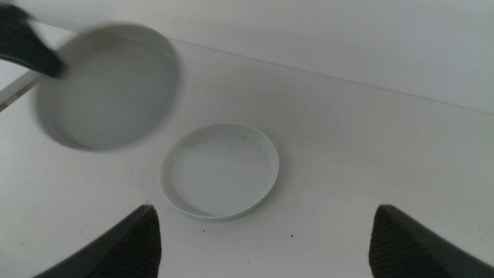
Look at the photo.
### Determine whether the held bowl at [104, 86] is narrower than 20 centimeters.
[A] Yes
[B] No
A

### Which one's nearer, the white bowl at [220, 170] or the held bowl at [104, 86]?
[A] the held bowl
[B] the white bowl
A

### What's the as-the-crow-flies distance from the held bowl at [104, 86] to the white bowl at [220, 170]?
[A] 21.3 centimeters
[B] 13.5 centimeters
A

